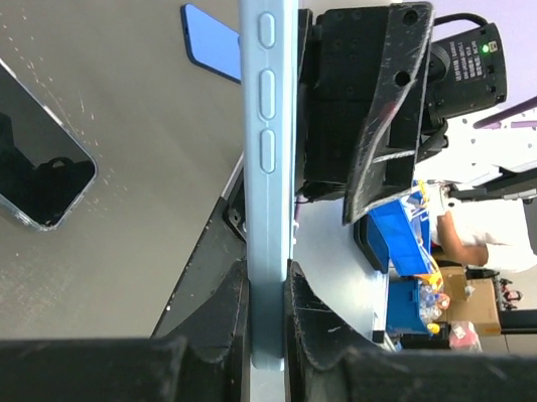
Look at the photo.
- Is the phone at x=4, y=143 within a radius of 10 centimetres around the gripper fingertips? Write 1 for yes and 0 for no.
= 0
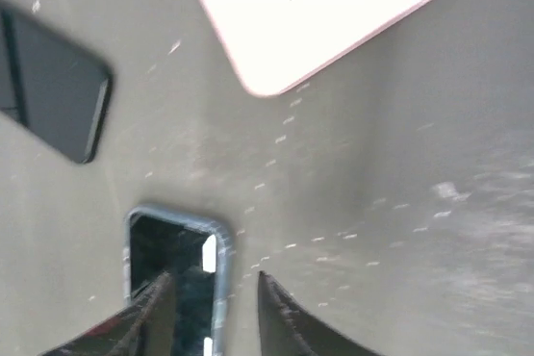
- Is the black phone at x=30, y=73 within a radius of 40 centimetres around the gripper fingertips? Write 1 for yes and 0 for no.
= 1
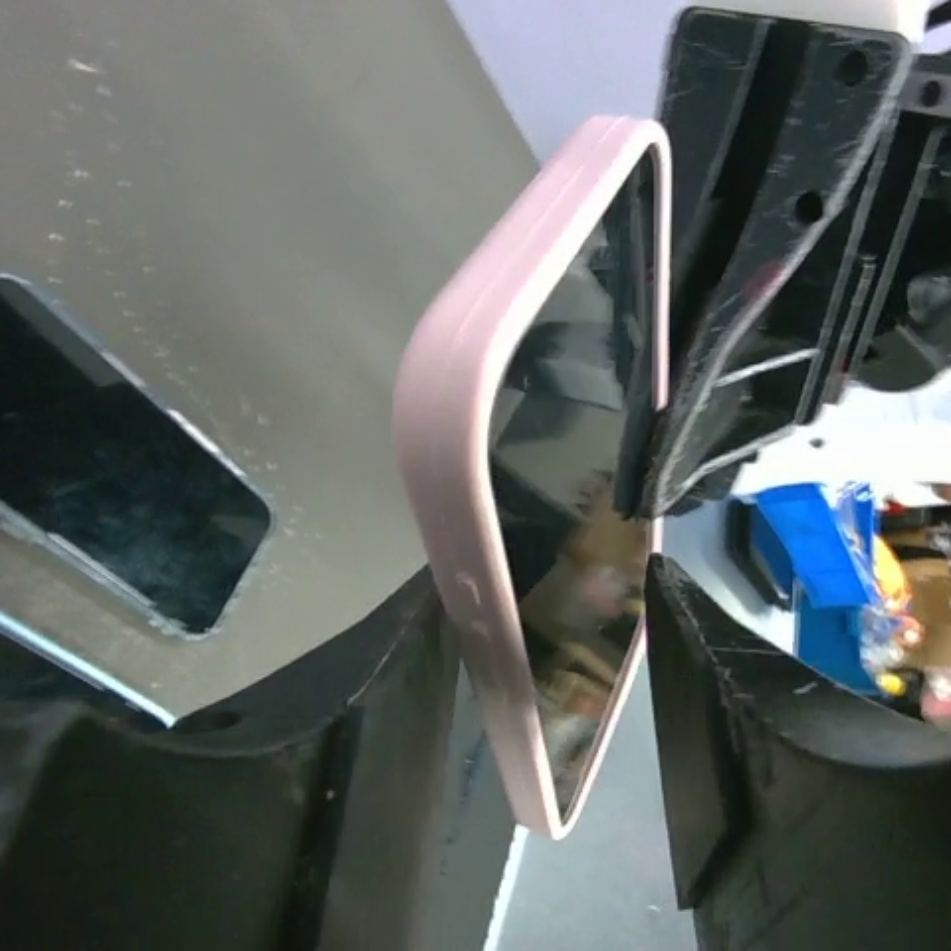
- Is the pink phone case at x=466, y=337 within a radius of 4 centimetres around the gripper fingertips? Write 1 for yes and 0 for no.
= 0
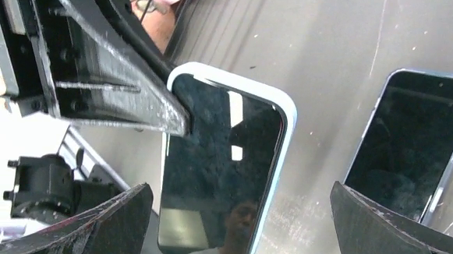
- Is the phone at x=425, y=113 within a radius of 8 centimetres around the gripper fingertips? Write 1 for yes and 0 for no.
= 0
